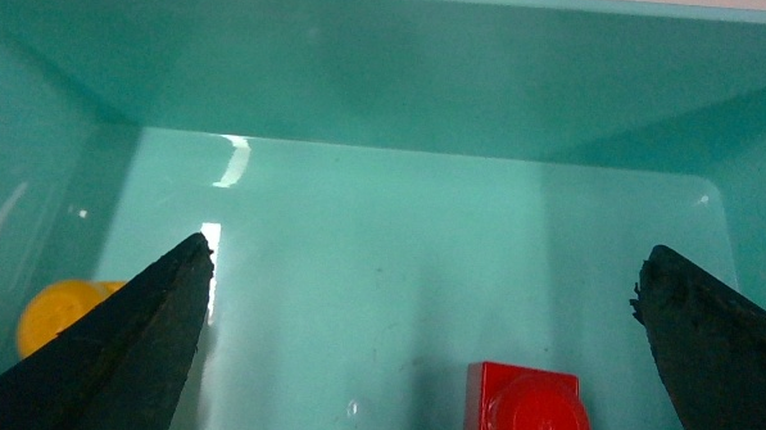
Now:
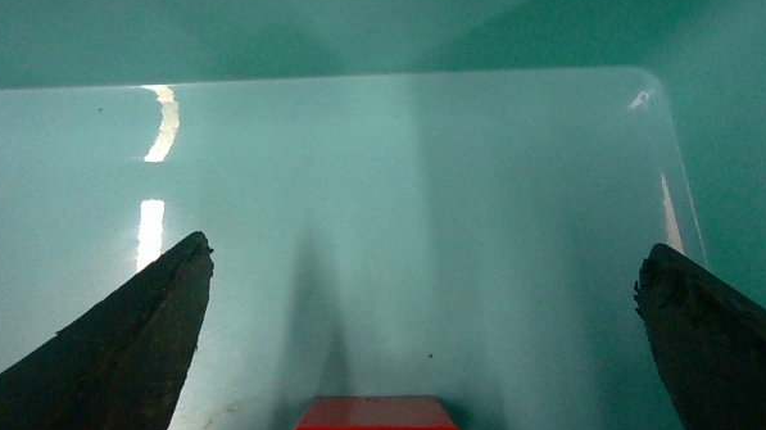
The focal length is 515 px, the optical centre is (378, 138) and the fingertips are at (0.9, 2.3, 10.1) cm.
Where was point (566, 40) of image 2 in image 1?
[651, 156]
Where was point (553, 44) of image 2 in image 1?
[642, 157]
